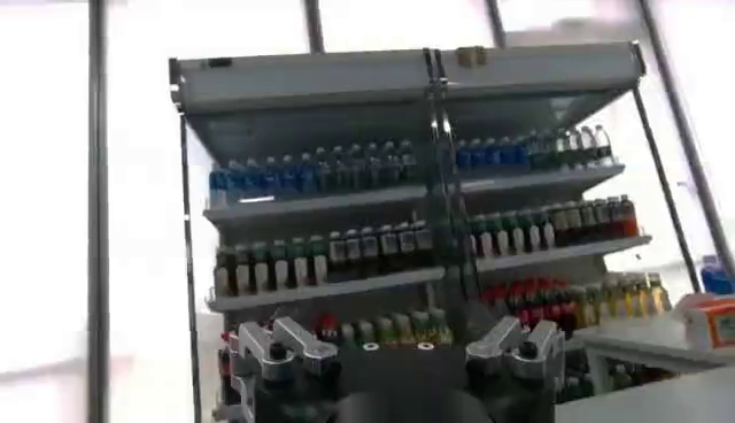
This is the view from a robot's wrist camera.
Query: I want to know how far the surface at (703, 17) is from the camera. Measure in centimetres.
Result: Close to 266.5cm.
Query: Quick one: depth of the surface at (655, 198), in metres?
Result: Approximately 2.274m.
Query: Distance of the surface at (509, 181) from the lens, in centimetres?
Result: Looks like 166.3cm.
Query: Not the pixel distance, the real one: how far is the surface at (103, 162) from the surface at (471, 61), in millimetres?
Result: Close to 1938mm.
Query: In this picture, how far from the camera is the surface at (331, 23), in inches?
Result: About 91.9in from the camera.
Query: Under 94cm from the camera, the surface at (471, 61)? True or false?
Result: false
